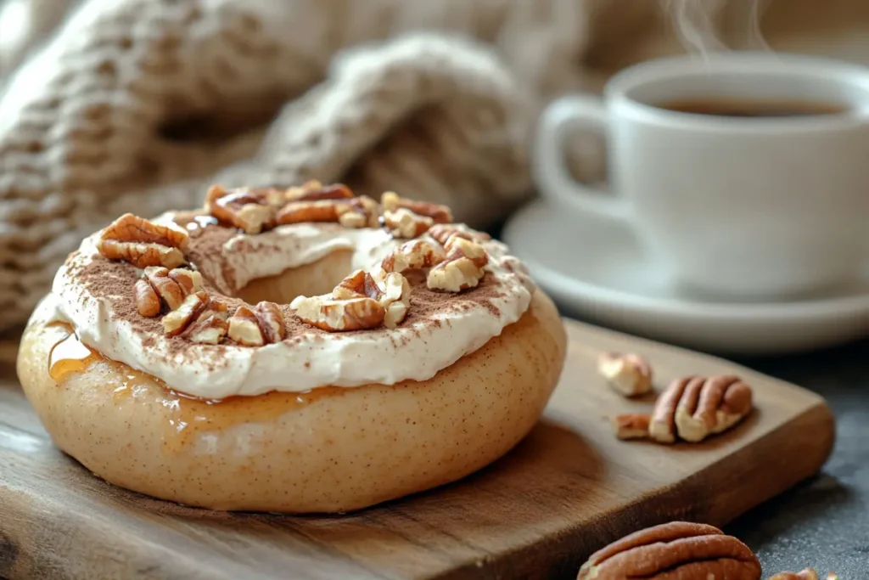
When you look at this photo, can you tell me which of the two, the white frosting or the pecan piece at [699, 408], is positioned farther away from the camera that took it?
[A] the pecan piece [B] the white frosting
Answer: [A] the pecan piece
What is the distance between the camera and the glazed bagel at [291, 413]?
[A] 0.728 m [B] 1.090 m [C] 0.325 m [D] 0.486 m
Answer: [C] 0.325 m
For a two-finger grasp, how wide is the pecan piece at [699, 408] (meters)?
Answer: 0.013 m
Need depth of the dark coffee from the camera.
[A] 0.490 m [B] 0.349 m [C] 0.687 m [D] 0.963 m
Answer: [A] 0.490 m
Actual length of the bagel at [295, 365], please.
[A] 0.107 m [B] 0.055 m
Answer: [A] 0.107 m
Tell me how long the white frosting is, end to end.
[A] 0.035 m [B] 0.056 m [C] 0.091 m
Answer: [C] 0.091 m
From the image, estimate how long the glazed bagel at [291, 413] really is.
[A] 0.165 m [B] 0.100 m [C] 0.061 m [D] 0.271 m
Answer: [B] 0.100 m
